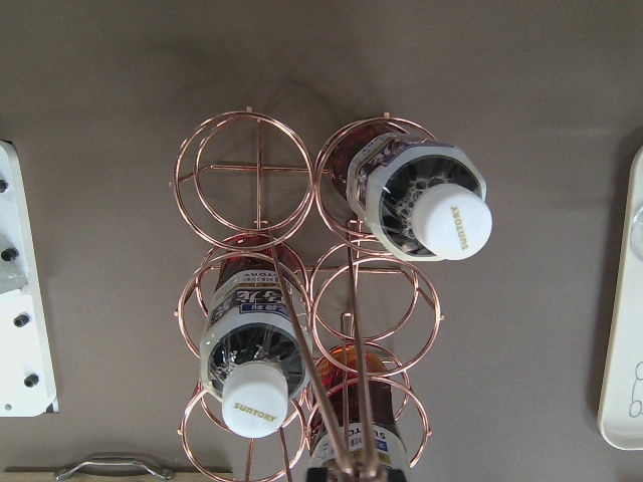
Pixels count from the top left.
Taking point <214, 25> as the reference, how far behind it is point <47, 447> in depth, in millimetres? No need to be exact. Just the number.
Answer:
86
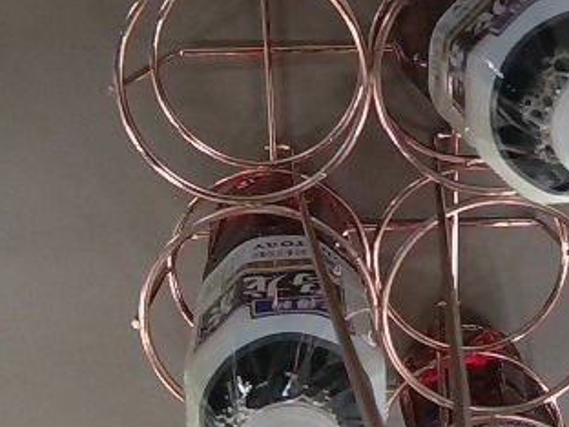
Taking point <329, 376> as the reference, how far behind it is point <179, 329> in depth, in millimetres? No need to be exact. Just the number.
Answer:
204
